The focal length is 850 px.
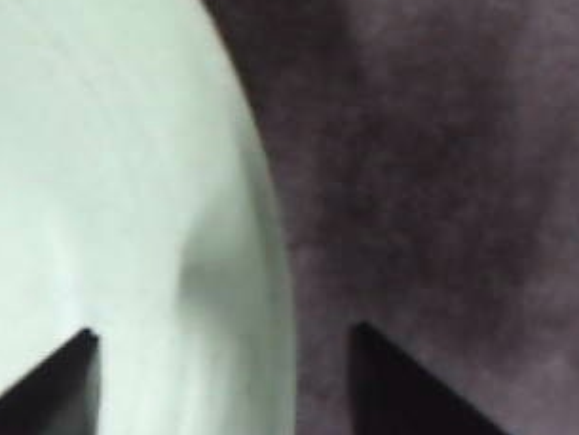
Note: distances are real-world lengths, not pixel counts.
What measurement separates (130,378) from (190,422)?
14 mm

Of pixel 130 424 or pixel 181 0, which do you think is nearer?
pixel 181 0

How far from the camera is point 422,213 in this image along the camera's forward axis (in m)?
0.135

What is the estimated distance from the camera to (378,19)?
0.438ft

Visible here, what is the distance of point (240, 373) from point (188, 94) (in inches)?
1.79

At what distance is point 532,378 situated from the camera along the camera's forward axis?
0.135 metres

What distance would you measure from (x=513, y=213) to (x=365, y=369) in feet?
0.127

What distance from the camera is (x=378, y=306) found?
13.8cm

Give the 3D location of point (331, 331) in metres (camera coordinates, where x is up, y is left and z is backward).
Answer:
(-0.018, -0.007, -0.140)

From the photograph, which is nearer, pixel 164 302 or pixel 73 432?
pixel 73 432

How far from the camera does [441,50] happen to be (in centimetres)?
13.2

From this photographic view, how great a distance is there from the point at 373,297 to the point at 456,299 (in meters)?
0.013

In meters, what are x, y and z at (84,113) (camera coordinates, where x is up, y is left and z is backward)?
(0.018, 0.035, -0.145)

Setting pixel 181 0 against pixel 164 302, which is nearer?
pixel 181 0

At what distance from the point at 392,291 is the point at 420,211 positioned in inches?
0.53

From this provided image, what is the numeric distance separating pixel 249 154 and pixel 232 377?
0.133 ft

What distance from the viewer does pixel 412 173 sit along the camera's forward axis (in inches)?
5.31

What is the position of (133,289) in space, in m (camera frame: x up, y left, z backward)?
(-0.012, 0.027, -0.146)

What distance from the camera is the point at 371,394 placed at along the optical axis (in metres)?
0.106

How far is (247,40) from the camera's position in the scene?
5.44 inches

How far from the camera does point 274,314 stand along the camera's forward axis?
120 millimetres
